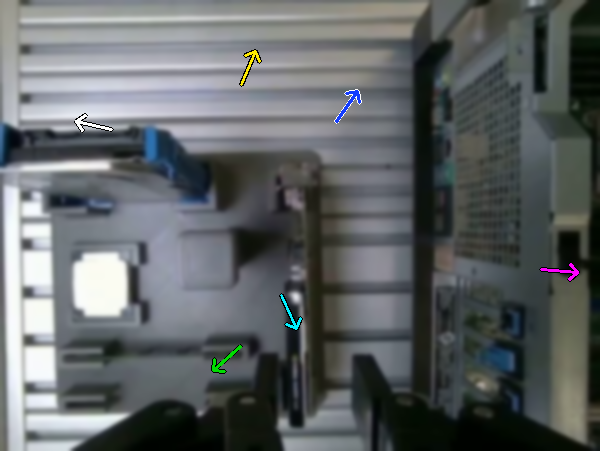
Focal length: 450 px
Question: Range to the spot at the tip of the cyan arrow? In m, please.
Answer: Around 0.282 m.

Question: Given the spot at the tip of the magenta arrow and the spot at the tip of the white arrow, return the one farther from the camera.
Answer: That would be the spot at the tip of the white arrow.

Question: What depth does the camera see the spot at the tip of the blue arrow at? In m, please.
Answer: I'd say 0.363 m.

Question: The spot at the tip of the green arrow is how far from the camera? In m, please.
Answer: The camera is 0.351 m from the spot at the tip of the green arrow.

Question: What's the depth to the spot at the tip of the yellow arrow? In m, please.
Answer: Around 0.361 m.

